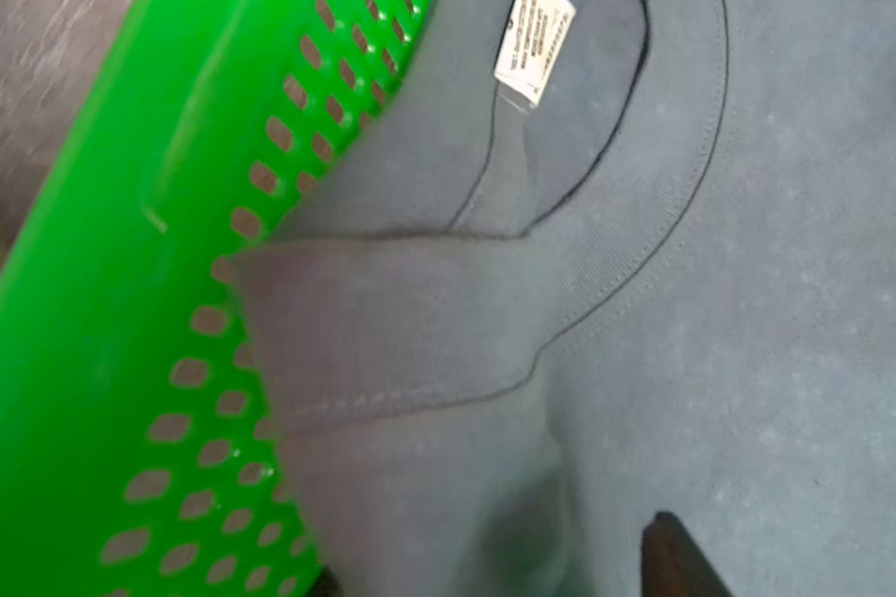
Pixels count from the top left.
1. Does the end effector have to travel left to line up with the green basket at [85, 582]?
yes
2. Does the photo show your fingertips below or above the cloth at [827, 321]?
below
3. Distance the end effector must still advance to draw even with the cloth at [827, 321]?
0.053 metres
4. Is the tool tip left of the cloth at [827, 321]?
yes
